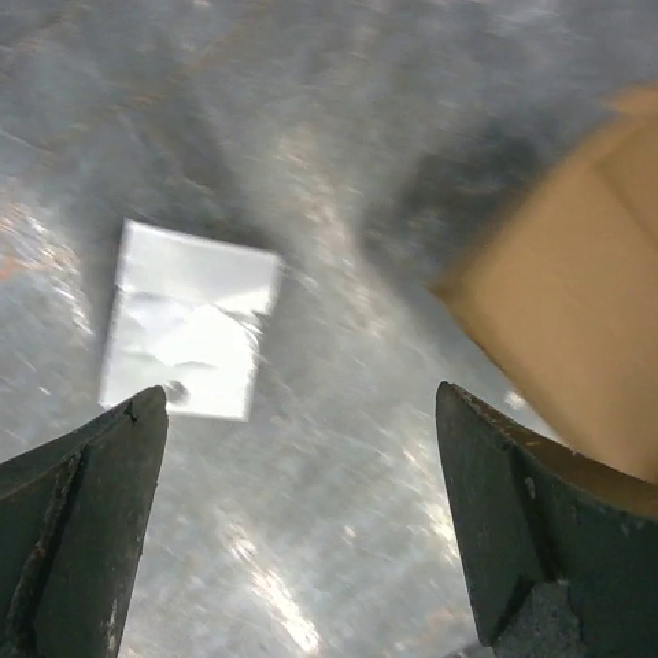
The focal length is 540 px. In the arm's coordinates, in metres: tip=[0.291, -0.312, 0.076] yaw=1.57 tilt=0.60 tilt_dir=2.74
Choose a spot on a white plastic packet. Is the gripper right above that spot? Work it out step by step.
White plastic packet: at (196, 298)
Spot straight below the gripper: (260, 335)
Offset right in the image ≈ -0.023 m
Offset up in the image ≈ 0.017 m
Image right, in the arm's axes = (cos(yaw), sin(yaw)) = (cos(1.57), sin(1.57)) = (0.001, 1.000)
Image up, in the arm's axes = (-sin(yaw), cos(yaw)) = (-1.000, 0.001)
Move = offset right × image right + offset up × image up = -0.023 × (0.001, 1.000) + 0.017 × (-1.000, 0.001) = (-0.017, -0.023) m
Goal = tip + move = (0.291, -0.312) + (-0.017, -0.023) = (0.274, -0.335) m
Length of the move = √((-0.017)² + (-0.023)²) = 0.029 m
Lined up (within 0.02 m)? 0.029 ≥ 0.02, so no
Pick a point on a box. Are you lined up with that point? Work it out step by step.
Box: at (598, 298)
Spot straight below the gripper: (260, 335)
Offset right in the image ≈ 0.128 m
Offset up in the image ≈ 0.011 m
Image right, in the arm's axes = (cos(yaw), sin(yaw)) = (cos(1.57), sin(1.57)) = (0.001, 1.000)
Image up, in the arm's axes = (-sin(yaw), cos(yaw)) = (-1.000, 0.001)
Move = offset right × image right + offset up × image up = 0.128 × (0.001, 1.000) + 0.011 × (-1.000, 0.001) = (-0.011, 0.128) m
Goal = tip + move = (0.291, -0.312) + (-0.011, 0.128) = (0.280, -0.184) m
Length of the move = √((-0.011)² + 0.128²) = 0.128 m
Lined up (within 0.02 m)? 0.128 ≥ 0.02, so no
